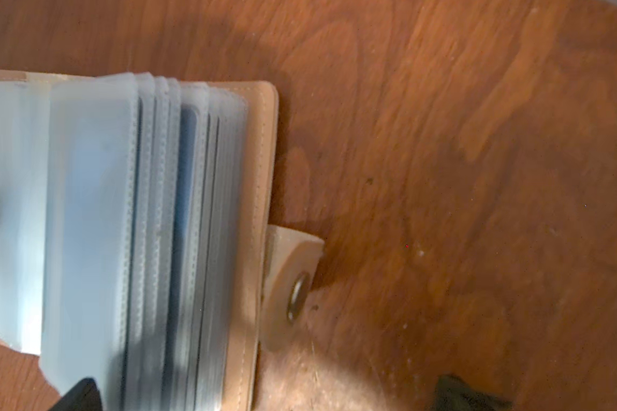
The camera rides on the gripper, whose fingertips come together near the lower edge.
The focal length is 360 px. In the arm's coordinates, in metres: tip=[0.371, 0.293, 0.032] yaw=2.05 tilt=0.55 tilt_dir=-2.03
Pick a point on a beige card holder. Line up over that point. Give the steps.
Beige card holder: at (279, 254)
Going straight down, the gripper lands at: (294, 364)
Error right in the picture ≈ -0.004 m
Error up in the picture ≈ 0.032 m
Picture right, in the arm's axes = (cos(yaw), sin(yaw)) = (cos(2.05), sin(2.05)) = (-0.461, 0.887)
Picture up, in the arm's axes = (-sin(yaw), cos(yaw)) = (-0.887, -0.461)
Move = error right × picture right + error up × picture up = -0.004 × (-0.461, 0.887) + 0.032 × (-0.887, -0.461) = (-0.027, -0.018) m
Target = tip + move = (0.371, 0.293) + (-0.027, -0.018) = (0.344, 0.275) m
Distance to move = √((-0.027)² + (-0.018)²) = 0.032 m
Lined up before moving (within 0.02 m)? 0.032 ≥ 0.02, so no
